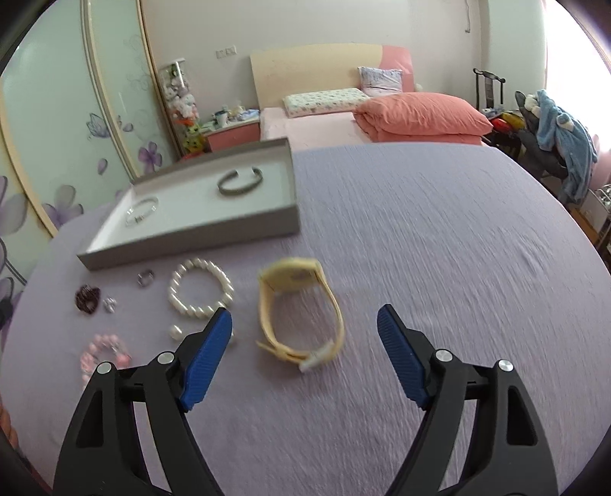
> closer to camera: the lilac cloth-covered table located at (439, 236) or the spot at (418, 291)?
the spot at (418, 291)
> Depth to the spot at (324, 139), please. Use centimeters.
about 116.7 centimeters
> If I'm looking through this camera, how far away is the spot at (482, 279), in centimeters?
about 16.7 centimeters
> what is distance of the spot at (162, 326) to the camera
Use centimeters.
about 17.3 centimeters
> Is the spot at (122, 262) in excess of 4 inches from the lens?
yes
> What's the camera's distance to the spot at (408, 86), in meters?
about 1.707 meters
